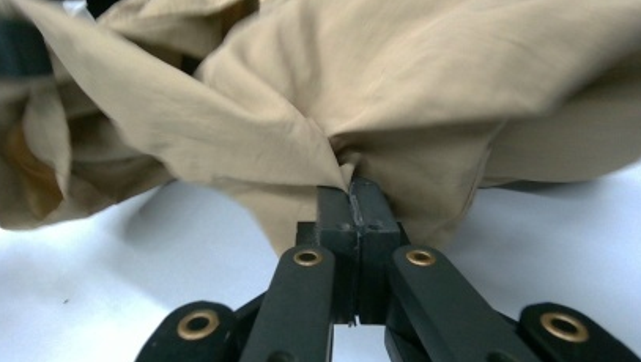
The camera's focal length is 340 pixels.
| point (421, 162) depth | 0.114 metres |
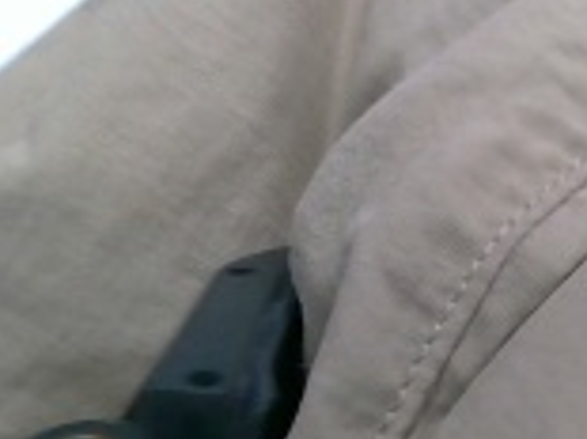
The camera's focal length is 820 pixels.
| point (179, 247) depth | 0.105 metres |
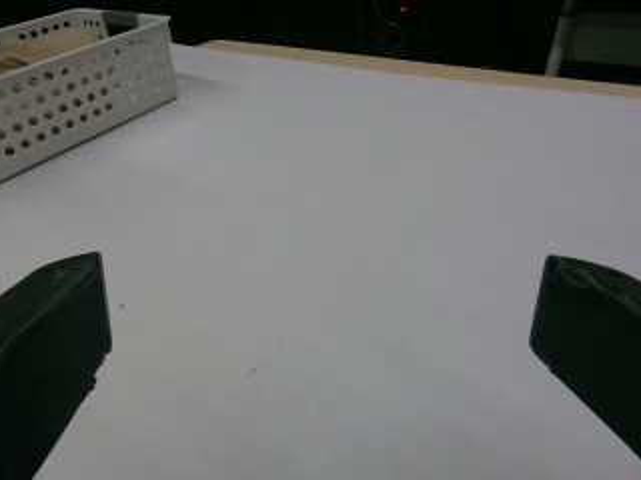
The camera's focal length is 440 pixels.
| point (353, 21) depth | 1.640 metres |
